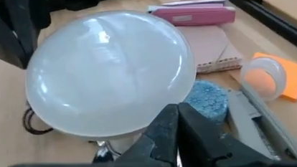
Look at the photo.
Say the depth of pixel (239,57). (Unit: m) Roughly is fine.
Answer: 0.35
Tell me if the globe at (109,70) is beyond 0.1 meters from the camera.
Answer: Yes
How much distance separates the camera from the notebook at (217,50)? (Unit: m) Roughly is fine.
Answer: 0.37
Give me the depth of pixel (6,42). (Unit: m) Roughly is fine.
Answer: 0.14
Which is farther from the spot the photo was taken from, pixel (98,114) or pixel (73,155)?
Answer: pixel (73,155)
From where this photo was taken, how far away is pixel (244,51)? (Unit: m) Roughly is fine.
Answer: 0.38
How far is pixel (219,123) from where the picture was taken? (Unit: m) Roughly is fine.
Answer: 0.26
